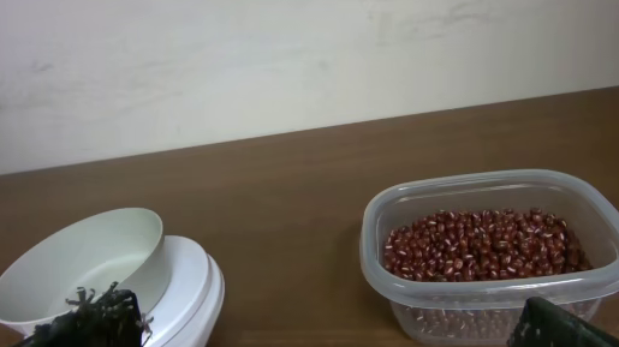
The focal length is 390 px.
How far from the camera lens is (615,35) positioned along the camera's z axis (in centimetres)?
50.4

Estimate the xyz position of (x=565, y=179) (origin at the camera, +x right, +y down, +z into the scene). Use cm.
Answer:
(18.2, 0.4, 26.6)

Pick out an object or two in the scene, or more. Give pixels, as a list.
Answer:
- clear container [385,280]

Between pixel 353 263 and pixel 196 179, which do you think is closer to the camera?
pixel 353 263

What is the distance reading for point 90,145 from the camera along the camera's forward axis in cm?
70.8

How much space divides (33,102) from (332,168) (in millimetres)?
535

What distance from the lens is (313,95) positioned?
1.993 feet

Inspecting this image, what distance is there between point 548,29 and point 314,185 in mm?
388

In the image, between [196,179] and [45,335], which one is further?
[196,179]

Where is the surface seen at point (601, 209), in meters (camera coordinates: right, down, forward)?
(0.185, 0.023, 0.235)

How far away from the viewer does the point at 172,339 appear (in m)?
0.28

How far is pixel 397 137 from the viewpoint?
21.51 inches

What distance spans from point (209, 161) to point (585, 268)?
0.51m

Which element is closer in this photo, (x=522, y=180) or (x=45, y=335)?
(x=45, y=335)

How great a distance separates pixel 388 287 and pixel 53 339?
0.597 feet

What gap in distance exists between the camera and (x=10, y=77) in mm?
660

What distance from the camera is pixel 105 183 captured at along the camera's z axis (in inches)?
24.63

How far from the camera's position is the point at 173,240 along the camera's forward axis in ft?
1.21
